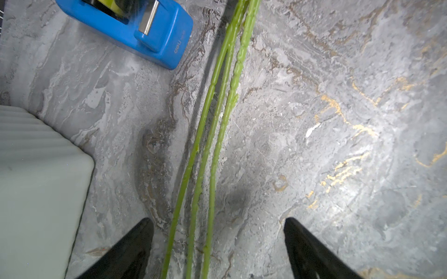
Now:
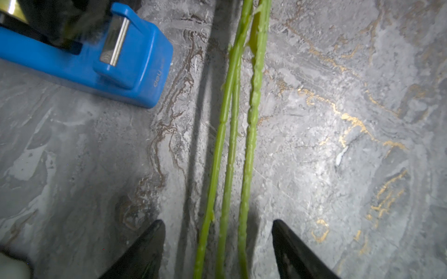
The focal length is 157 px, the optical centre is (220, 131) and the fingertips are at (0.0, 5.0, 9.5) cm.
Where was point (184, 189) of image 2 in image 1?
[187, 132]
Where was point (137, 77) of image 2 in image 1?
[162, 44]
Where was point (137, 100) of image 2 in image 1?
[162, 62]
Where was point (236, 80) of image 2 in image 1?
[229, 52]
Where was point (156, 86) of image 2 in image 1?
[176, 52]
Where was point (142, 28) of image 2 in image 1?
[167, 7]
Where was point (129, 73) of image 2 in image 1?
[157, 40]
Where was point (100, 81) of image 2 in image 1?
[139, 45]
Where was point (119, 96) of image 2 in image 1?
[150, 58]
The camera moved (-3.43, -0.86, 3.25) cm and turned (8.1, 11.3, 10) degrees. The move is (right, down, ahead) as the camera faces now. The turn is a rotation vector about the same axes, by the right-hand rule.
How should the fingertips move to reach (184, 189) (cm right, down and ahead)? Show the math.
Match in image 1: (187, 132)
Lens distortion: small
Without the rotation = (187, 132) rotated by (-8.1, -11.3, -10) degrees = (155, 164)
Shift in x = 155 - 184 = -29 px
Pixels from centre = 155 - 220 = -65 px
Depth = (focal length · move right - pixels from centre · move ahead) / shift = (157 · (-3.43) - (-65) · 3.25) / (-29) = (-538.51 - (-211.25)) / (-29) = -327.26 / (-29) = 11.3 cm
Right of the camera ≈ -2.6 cm
Down from the camera ≈ 3.9 cm
Offset = (right, down, depth) - fingertips = (-2.6, 3.9, 11.3) - (0.0, 5.0, 9.5) = (-2.6, -1.1, 1.8) cm
Between the fingers? no
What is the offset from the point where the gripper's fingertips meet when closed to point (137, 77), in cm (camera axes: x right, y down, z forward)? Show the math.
Match in image 1: (162, 44)
Lens distortion: small
Without the rotation = (162, 44) rotated by (-8.1, -11.3, -10) degrees = (115, 78)
Shift in x = 115 - 137 = -22 px
Pixels from centre = 115 - 220 = -105 px
Depth = (focal length · move right - pixels from centre · move ahead) / shift = (157 · (-3.43) - (-105) · 3.25) / (-22) = (-538.51 - (-341.25)) / (-22) = -197.26 / (-22) = 9.0 cm
Right of the camera ≈ -4.8 cm
Down from the camera ≈ -2.9 cm
Offset = (right, down, depth) - fingertips = (-4.8, -2.9, 9.0) - (0.0, 5.0, 9.5) = (-4.8, -7.9, -0.5) cm
Between the fingers? no
